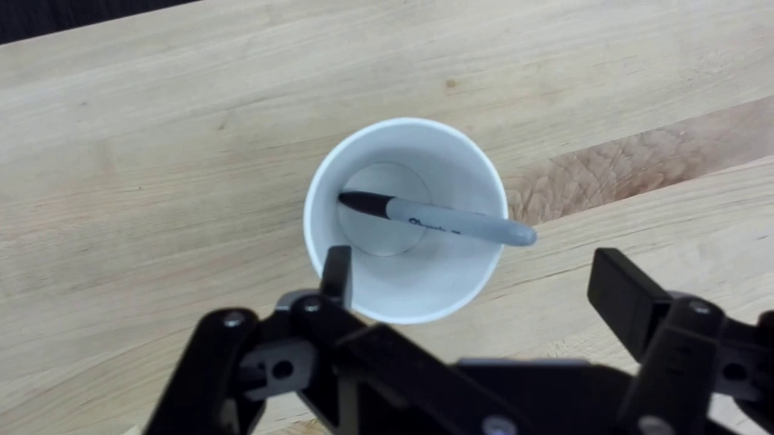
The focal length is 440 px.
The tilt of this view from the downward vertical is 8°.
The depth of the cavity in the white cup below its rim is 10.6 cm.
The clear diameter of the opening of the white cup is 8.2 cm.
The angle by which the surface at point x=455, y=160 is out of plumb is 6°.
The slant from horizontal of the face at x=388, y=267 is 85°.
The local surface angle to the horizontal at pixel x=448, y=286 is 86°.
